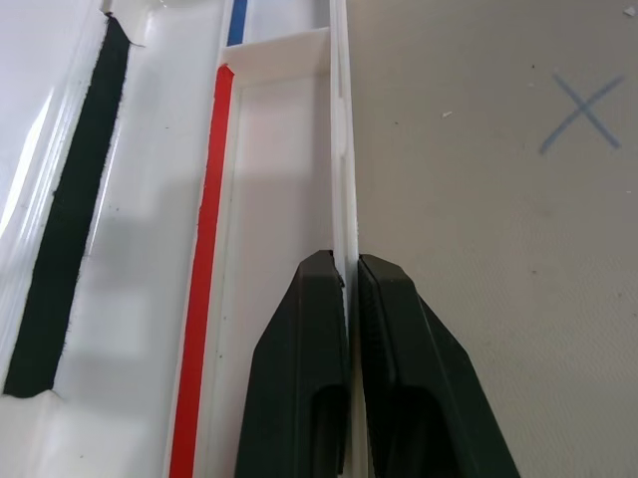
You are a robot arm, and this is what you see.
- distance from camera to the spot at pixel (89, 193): 0.120 metres
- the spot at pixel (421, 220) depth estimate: 0.104 metres
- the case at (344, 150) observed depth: 0.106 metres
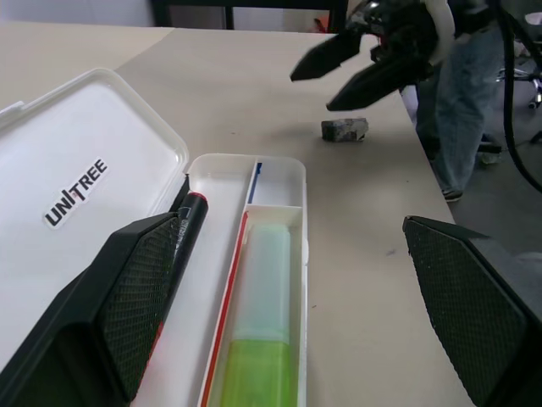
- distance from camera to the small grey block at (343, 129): 0.288 metres
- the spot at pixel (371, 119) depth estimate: 0.331 metres
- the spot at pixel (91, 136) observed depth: 0.177 metres
